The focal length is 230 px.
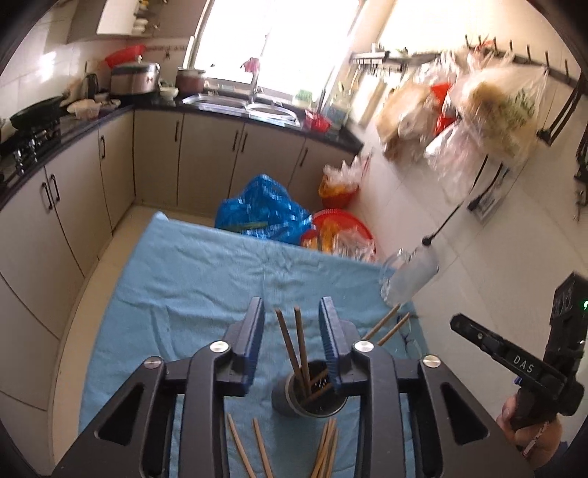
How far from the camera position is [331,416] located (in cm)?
29.5

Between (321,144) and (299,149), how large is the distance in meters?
0.135

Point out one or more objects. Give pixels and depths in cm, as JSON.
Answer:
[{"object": "dark round holder", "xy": [311, 395], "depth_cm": 24.4}]

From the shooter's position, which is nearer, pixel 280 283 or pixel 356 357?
pixel 356 357

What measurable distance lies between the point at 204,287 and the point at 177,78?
61.08 inches

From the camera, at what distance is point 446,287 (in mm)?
578

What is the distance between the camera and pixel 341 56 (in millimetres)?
1234

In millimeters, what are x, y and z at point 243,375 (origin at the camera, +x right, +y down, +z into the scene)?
(-17, 47, 70)

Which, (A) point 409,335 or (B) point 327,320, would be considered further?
(A) point 409,335

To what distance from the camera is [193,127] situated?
1.090m

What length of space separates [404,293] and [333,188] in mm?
790

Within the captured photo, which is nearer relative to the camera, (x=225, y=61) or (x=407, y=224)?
(x=407, y=224)

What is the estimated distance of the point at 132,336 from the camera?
276 mm

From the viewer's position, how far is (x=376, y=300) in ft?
1.730

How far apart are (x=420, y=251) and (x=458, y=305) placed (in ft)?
0.782

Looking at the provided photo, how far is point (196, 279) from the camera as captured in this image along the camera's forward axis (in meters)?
0.403

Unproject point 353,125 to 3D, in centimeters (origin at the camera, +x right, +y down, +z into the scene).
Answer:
(42.6, -83.2, 138.6)

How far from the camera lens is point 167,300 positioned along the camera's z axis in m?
0.348
